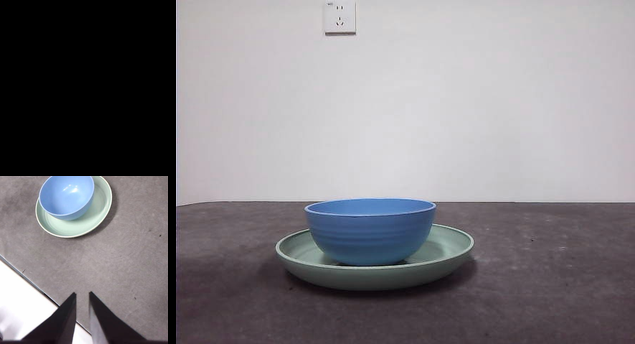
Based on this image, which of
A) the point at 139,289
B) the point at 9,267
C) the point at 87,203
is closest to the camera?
the point at 139,289

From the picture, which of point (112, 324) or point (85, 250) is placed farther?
point (85, 250)

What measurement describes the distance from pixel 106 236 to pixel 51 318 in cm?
30.7

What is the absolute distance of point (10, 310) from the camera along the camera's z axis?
14.21 inches

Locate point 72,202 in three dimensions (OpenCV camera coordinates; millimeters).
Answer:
(-29, -151, 415)

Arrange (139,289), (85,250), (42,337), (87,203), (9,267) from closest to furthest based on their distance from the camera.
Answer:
(42,337)
(139,289)
(87,203)
(85,250)
(9,267)

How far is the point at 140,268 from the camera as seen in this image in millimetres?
332

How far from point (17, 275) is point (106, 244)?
0.229 metres

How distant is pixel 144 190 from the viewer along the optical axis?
0.390 m

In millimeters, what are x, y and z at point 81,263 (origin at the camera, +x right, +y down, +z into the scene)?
(-6, 9, 361)

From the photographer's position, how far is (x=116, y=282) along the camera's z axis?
1.090 feet

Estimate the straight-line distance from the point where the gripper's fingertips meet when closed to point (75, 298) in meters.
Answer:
0.014

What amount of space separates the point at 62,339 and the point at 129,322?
26.3cm

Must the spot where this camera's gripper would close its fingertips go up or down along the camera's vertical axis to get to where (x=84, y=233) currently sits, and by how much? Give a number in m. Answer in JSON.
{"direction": "up", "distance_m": 0.091}

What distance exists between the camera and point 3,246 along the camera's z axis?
0.423 meters

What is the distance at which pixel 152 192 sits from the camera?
38.4 cm

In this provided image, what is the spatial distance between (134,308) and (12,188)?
48.3 centimetres

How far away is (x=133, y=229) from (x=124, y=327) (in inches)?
12.50

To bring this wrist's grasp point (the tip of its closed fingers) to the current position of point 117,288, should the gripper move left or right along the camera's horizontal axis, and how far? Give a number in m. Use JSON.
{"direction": "right", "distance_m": 0.071}

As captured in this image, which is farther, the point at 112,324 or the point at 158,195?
the point at 158,195

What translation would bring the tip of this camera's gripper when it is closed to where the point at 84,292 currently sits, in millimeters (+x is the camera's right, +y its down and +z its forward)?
(3, 40, 217)

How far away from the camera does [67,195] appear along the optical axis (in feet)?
1.381

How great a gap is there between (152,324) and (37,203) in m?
0.388

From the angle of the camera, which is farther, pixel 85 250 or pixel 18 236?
pixel 18 236

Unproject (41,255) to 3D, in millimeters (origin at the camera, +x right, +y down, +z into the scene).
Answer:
(-107, -12, 392)

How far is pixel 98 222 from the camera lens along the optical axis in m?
0.375

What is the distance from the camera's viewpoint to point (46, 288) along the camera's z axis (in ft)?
1.184
